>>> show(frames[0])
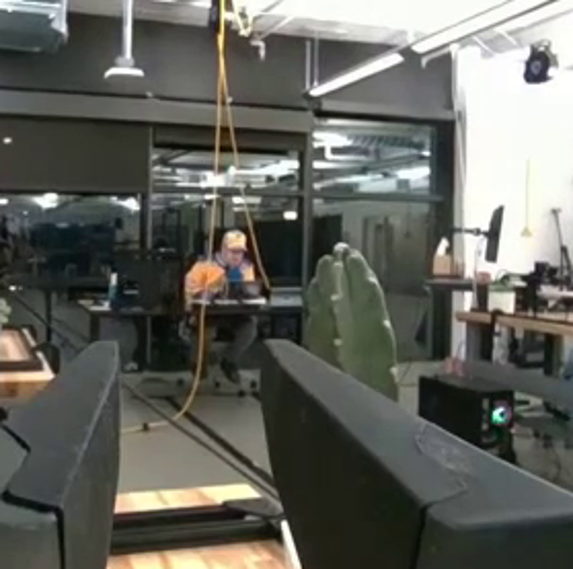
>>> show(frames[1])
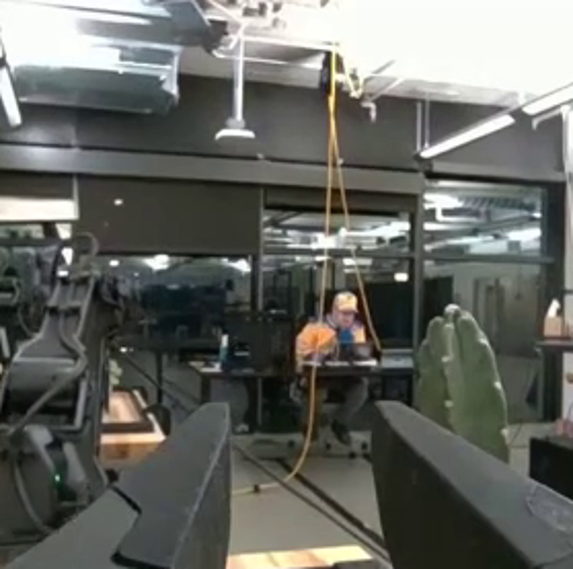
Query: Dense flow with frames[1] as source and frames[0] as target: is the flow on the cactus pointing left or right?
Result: left
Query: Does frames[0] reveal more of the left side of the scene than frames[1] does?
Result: no
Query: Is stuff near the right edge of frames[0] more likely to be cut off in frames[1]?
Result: yes
